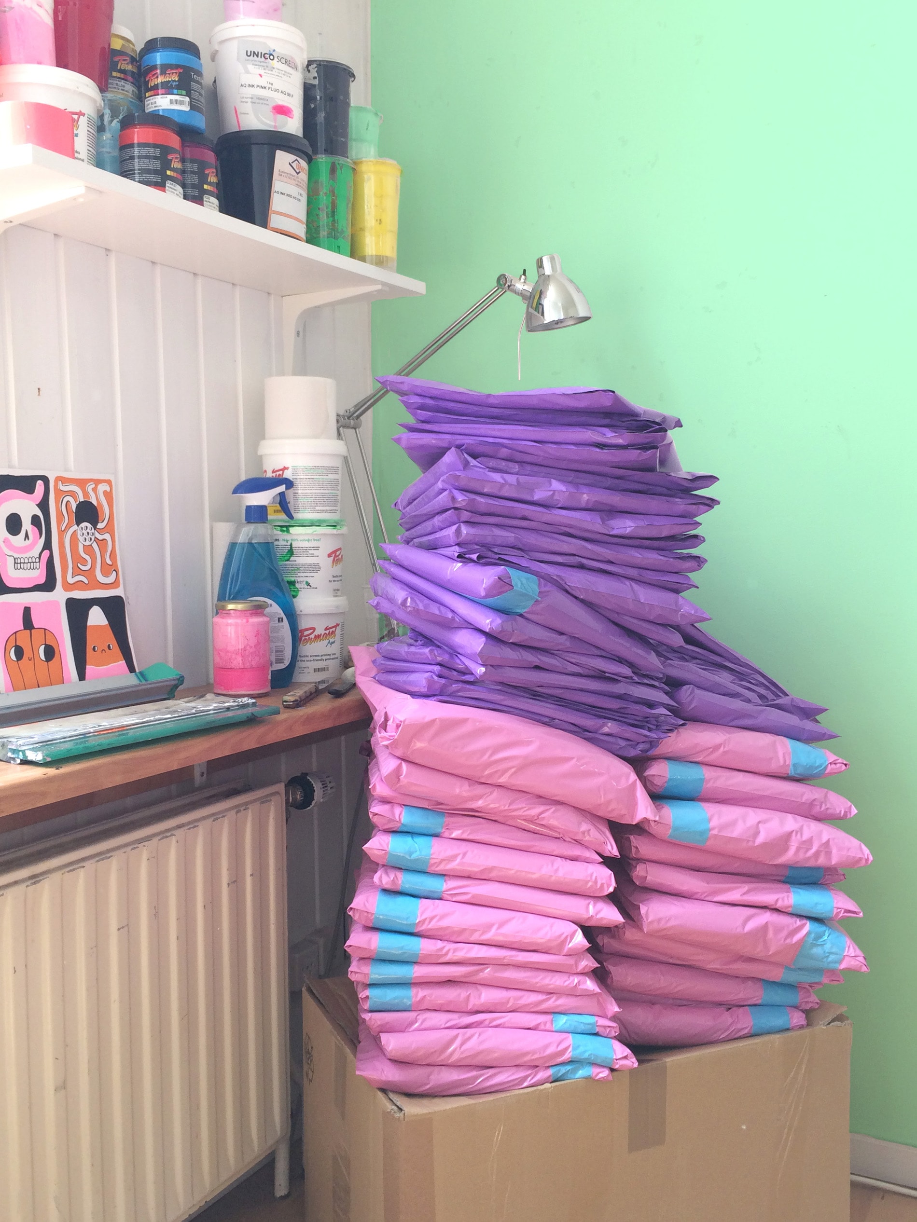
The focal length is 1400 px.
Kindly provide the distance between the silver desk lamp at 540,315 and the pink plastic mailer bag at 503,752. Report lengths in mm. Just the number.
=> 606
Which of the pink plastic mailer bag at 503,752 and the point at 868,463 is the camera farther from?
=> point at 868,463
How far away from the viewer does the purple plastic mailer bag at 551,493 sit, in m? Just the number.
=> 1.63
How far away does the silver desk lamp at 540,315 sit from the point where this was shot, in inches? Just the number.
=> 73
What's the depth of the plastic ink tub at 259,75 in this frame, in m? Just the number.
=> 1.83
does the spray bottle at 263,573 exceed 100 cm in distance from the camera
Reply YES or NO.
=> YES
